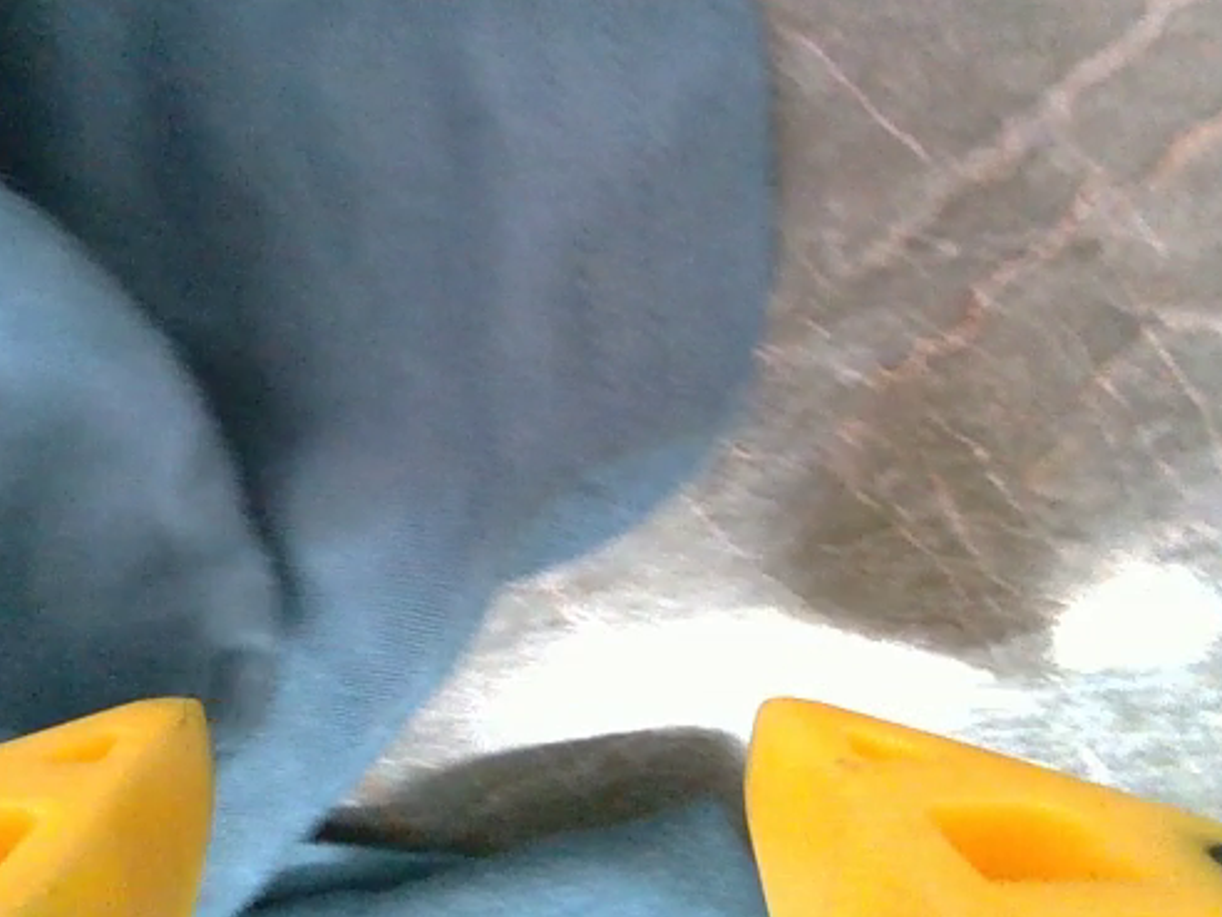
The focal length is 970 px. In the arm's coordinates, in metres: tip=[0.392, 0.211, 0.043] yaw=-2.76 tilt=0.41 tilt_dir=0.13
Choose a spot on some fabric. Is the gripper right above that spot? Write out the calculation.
Fabric: pixel (224, 205)
Going straight down, the gripper lands at: (557, 610)
Error right in the picture ≈ -0.036 m
Error up in the picture ≈ 0.047 m
Picture right, in the arm's axes = (cos(yaw), sin(yaw)) = (cos(-2.76), sin(-2.76)) = (-0.928, -0.372)
Picture up, in the arm's axes = (-sin(yaw), cos(yaw)) = (0.372, -0.928)
Move = error right × picture right + error up × picture up = -0.036 × (-0.928, -0.372) + 0.047 × (0.372, -0.928) = (0.051, -0.030) m
New position = tip + move = (0.392, 0.211) + (0.051, -0.030) = (0.443, 0.181) m
Length of the move = √(0.051² + (-0.030)²) = 0.059 m
Lined up (within 0.02 m)? 0.059 ≥ 0.02, so no
